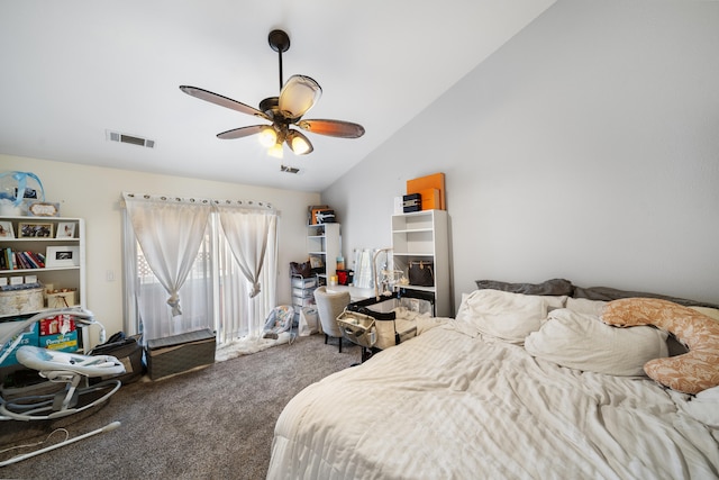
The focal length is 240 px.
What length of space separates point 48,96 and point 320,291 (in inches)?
116

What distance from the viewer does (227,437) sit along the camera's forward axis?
1769mm

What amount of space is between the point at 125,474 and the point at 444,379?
6.63 ft

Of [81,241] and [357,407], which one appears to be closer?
[357,407]

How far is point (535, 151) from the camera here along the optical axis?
220 centimetres

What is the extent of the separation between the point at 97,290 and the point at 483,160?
4460 mm

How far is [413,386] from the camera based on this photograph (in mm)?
1269

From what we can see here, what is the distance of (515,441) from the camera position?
910mm

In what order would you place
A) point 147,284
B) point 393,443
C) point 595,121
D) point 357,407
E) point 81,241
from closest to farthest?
point 393,443
point 357,407
point 595,121
point 81,241
point 147,284

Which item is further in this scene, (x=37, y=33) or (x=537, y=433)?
(x=37, y=33)

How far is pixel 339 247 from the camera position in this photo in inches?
168

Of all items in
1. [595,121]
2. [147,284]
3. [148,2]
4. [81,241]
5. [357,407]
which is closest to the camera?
[357,407]

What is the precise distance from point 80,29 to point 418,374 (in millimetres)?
3029

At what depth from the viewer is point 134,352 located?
2570 millimetres

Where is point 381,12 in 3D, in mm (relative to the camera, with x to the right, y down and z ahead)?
(161, -1671, 1804)

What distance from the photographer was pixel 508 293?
6.76 ft

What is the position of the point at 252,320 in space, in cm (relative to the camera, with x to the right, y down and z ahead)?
(-166, 125, 379)

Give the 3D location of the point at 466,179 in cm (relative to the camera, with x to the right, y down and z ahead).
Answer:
(116, -66, 266)

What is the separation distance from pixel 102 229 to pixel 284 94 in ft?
9.85

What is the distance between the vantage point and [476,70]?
2521 millimetres

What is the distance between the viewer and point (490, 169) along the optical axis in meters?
2.48

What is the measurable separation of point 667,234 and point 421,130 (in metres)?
2.31

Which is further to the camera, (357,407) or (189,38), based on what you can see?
(189,38)
